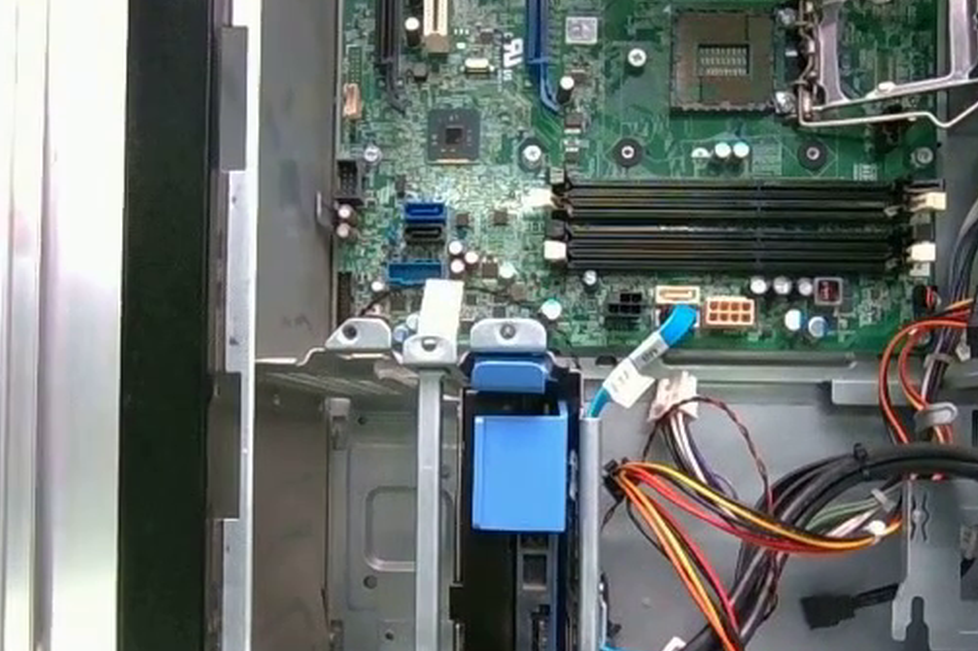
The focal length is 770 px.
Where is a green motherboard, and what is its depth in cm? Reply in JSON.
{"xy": [498, 119], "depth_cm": 31.6}
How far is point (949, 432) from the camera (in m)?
0.286
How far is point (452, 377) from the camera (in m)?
0.182
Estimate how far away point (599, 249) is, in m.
0.307
